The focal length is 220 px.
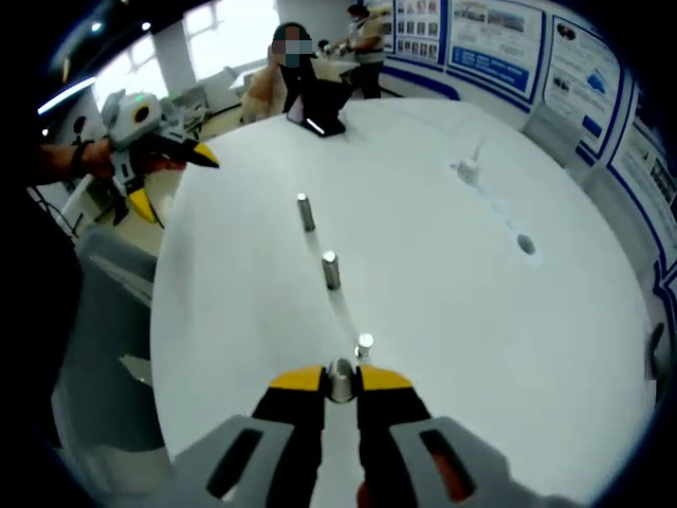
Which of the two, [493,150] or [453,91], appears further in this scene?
[453,91]

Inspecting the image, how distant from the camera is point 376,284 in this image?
0.252m

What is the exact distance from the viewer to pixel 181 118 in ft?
5.127

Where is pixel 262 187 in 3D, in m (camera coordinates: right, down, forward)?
(-0.142, -0.134, 0.364)

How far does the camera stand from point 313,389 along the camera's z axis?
7.8 centimetres

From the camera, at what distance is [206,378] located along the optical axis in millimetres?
195

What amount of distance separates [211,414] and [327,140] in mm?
536

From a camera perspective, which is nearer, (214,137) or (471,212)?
(471,212)

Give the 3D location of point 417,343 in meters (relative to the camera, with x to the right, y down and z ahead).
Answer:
(0.079, 0.085, 0.212)

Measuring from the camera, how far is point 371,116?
52.6 cm

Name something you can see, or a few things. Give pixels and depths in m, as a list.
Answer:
- small metal spring (341, 373): 0.109 m

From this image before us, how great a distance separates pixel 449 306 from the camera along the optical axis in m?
0.231

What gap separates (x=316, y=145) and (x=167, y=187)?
2446 mm

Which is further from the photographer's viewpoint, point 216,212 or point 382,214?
point 216,212

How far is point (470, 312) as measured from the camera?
225mm

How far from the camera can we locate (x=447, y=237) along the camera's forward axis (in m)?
0.284

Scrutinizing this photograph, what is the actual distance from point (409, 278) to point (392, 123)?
1.526 feet

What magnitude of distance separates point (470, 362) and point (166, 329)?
382 mm
